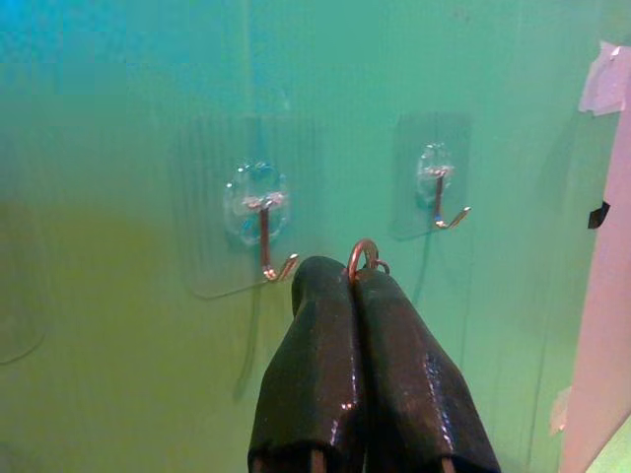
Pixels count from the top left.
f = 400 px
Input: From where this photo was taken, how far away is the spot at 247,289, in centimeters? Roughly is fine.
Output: Estimated at 16 cm.
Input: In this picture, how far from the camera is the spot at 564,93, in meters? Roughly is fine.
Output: Estimated at 0.26 m.
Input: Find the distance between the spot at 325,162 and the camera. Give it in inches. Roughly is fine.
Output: Close to 7 in.
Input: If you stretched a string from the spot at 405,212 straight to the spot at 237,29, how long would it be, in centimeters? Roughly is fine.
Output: They're about 11 cm apart.
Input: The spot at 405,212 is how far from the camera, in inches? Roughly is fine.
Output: I'd say 8 in.
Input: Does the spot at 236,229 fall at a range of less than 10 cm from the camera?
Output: Nope
